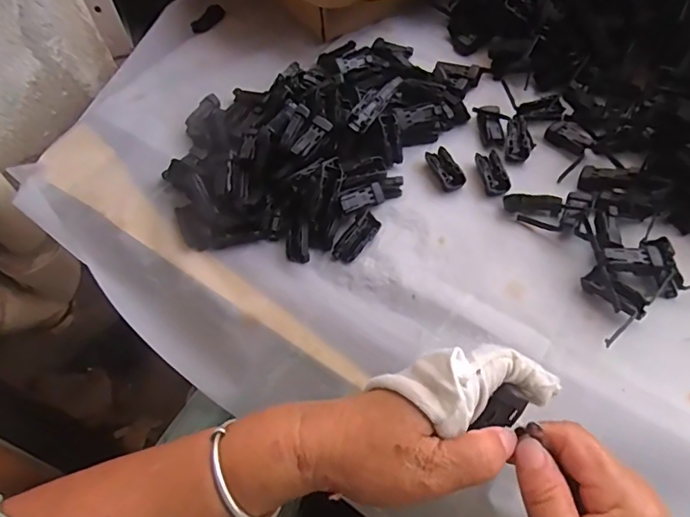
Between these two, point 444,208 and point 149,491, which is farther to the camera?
point 444,208

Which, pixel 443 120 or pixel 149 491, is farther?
pixel 443 120

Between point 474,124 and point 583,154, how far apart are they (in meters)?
0.106

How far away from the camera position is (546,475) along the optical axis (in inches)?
9.90

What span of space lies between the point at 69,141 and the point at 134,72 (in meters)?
0.113

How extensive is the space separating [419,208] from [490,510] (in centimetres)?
24.3

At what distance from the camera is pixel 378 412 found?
26.5 cm

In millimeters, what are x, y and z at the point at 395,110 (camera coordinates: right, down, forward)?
(48, -139, 473)

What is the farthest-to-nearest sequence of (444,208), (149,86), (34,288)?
(34,288) → (149,86) → (444,208)

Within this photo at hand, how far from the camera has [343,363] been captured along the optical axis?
382mm

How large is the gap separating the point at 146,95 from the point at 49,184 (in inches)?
5.51

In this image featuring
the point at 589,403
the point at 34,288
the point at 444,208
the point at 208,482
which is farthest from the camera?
the point at 34,288

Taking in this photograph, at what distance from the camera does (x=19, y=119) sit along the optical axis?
581mm

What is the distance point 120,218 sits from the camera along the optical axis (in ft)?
1.556

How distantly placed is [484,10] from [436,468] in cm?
48.8

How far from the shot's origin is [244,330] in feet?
1.352

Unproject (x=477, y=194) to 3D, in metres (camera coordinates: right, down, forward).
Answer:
(0.120, -0.058, 0.459)

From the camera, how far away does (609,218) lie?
0.410 meters

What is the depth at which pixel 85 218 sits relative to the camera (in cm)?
46.7

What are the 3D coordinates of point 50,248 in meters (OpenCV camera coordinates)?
(-0.359, -0.013, 0.634)

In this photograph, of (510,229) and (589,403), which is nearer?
(589,403)

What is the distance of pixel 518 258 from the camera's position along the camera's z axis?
42.2cm

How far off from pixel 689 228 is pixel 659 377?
5.57 inches
